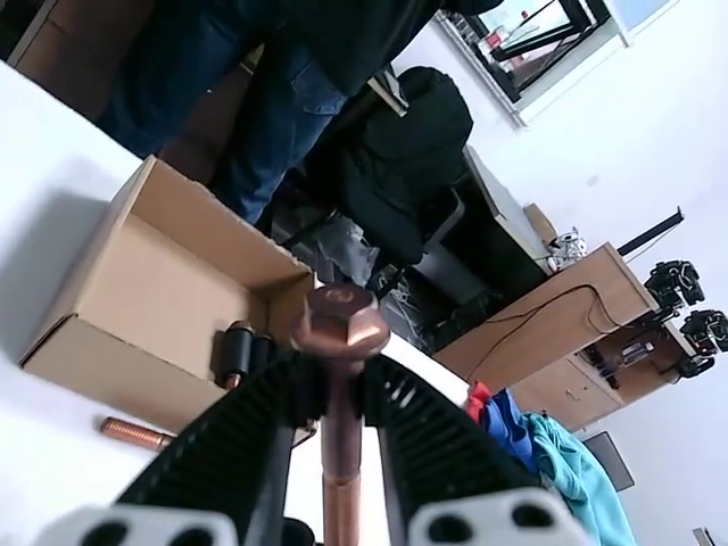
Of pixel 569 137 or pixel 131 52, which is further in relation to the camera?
pixel 569 137

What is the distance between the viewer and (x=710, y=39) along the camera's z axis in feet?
6.711

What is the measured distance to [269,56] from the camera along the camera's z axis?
3.115ft

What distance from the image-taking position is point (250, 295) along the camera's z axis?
426 mm

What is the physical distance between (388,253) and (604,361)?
3.433ft

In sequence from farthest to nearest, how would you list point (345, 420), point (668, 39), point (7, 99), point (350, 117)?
point (668, 39)
point (350, 117)
point (7, 99)
point (345, 420)

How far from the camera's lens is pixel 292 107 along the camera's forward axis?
3.210 feet

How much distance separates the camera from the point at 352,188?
168.2cm

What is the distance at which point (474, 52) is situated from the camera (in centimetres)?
203.8

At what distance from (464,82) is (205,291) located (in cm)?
196.4

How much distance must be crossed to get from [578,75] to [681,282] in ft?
3.034

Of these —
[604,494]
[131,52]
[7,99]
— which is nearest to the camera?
[7,99]

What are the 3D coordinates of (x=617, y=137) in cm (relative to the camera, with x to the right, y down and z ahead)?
(111.0, -60.0, 227.8)

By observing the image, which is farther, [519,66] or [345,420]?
[519,66]

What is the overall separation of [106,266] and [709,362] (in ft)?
7.465

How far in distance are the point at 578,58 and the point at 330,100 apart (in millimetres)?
1524

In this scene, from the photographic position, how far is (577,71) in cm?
209.7

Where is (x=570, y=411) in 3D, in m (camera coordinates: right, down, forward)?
(0.814, 0.550, 2.050)

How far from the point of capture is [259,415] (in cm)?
10.2

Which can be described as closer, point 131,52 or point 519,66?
point 131,52

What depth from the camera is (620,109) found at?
2.208m

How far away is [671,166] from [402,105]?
64.23 inches

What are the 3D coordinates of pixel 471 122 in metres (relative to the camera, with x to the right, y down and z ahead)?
(0.371, -0.528, 1.805)
